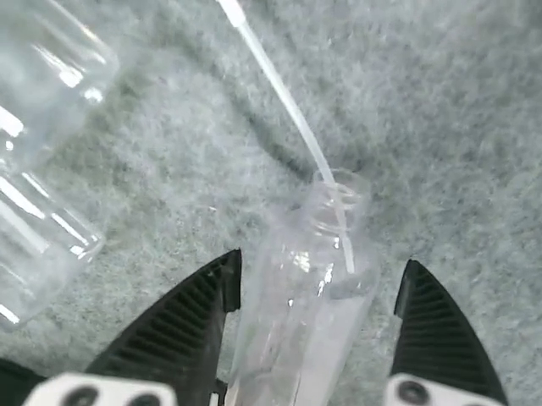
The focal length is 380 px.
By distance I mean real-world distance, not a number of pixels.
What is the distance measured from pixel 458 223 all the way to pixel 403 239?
2.1 centimetres

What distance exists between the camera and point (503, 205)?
139mm

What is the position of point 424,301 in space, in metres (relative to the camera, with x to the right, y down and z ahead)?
(0.040, 0.027, 0.105)

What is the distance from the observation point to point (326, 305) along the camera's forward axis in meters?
0.150

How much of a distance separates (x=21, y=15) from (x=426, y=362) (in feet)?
0.473

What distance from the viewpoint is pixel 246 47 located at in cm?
11.6

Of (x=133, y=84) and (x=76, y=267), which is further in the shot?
(x=76, y=267)

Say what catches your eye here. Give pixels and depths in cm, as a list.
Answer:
- uncapped bottle [305, 305]: 14.7 cm
- thin dip tube [284, 101]: 12.3 cm

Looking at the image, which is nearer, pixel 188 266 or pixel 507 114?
pixel 507 114

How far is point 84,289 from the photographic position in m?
0.158

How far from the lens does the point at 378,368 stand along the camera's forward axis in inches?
7.01

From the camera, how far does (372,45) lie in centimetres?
11.5

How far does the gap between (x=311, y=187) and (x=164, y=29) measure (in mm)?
68

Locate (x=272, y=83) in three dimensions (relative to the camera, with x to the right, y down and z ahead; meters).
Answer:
(-0.002, -0.038, 0.120)

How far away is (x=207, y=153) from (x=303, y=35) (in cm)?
4.9

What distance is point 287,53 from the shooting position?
11.6 centimetres

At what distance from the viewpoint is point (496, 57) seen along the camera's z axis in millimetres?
116

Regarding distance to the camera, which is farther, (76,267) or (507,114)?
(76,267)
